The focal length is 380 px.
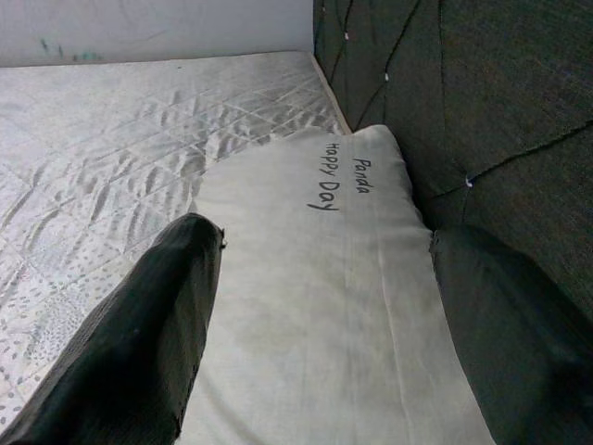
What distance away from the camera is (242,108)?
0.938m

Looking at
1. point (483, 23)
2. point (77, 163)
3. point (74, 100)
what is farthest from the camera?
point (74, 100)

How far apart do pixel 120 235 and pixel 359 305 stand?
1.500 ft

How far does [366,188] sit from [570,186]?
204 millimetres

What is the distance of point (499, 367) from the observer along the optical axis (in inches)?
2.85

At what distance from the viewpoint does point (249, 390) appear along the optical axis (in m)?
0.265

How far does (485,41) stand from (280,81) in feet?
2.522

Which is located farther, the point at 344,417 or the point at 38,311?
the point at 38,311

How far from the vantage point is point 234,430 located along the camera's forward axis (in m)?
0.251

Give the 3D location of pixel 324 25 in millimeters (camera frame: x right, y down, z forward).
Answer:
(76, -511, 1002)

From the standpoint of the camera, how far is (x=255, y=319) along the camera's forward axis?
0.984 ft

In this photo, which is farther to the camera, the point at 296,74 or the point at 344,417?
the point at 296,74

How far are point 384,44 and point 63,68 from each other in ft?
3.473

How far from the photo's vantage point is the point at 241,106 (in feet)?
3.104

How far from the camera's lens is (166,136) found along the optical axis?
84.9 cm

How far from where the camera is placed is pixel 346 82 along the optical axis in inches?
32.95

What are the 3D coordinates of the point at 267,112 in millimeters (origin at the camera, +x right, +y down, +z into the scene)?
(-70, -257, 918)

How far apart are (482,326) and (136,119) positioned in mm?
971

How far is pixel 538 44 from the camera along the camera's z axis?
11.17 inches

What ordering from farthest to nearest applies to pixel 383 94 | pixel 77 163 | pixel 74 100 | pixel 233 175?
pixel 74 100 > pixel 77 163 > pixel 383 94 > pixel 233 175

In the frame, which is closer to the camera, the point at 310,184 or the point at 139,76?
the point at 310,184

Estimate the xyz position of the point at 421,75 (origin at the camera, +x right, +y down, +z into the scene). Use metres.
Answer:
(0.158, -0.181, 0.480)

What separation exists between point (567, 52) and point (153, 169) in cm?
68.4
